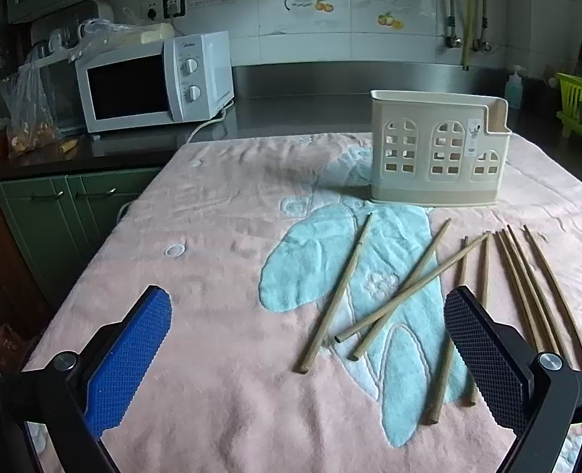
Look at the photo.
Please verify whether the lens is less than 0.3 meters from the white microwave at 157,83. True or false? false
Please verify whether the lens is less than 0.37 meters from the pink towel at 217,388. True or false? true
Please verify whether the lens is less than 0.2 meters from the cream utensil holder at 439,154. True or false? false
Please verify whether the lens is less than 0.6 meters from point 520,253. True or false? true
Please verify whether the lens is less than 0.4 meters from point 225,47. True or false? false
Please verify whether the lens is less than 0.2 meters from point 379,185. True or false? false
